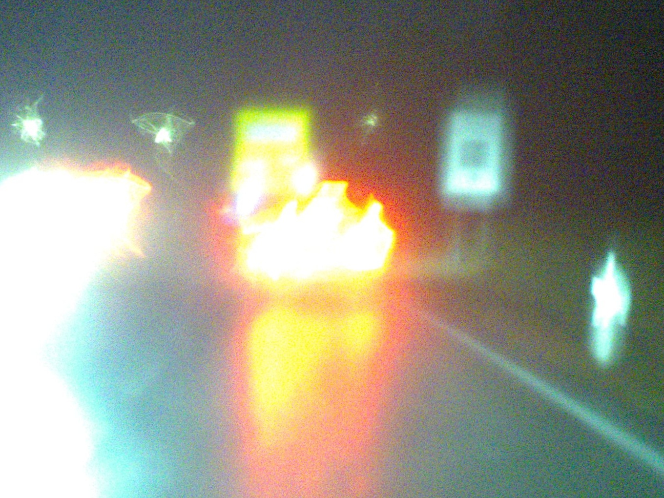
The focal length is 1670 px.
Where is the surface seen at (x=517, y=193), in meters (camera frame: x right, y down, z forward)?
(3.99, -1.18, 35.91)

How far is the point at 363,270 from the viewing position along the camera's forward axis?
1016 inches

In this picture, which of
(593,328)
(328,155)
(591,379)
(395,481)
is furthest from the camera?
(328,155)

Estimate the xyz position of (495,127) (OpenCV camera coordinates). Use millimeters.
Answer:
(3522, -2588, 35896)

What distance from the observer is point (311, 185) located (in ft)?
236

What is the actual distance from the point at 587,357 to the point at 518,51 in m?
19.7

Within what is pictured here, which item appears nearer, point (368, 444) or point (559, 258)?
point (368, 444)

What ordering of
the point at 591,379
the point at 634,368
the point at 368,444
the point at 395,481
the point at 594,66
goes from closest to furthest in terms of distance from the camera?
the point at 395,481
the point at 368,444
the point at 591,379
the point at 634,368
the point at 594,66

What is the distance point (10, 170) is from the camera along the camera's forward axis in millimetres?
69007

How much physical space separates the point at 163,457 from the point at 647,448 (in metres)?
3.11

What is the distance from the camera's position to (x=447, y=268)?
118 ft

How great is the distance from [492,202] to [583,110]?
277cm

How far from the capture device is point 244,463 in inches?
396

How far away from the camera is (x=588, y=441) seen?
11.5 metres

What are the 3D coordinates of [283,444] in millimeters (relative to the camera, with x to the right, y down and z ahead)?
(-323, 1303, 11265)

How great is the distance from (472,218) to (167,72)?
46.1 meters

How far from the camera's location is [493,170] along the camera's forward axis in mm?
35915

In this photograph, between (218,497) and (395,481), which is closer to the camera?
(218,497)

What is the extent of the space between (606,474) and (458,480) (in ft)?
2.89

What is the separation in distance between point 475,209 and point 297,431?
24.6 metres

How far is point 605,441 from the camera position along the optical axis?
38.0 ft

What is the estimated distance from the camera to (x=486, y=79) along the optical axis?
35.8 metres
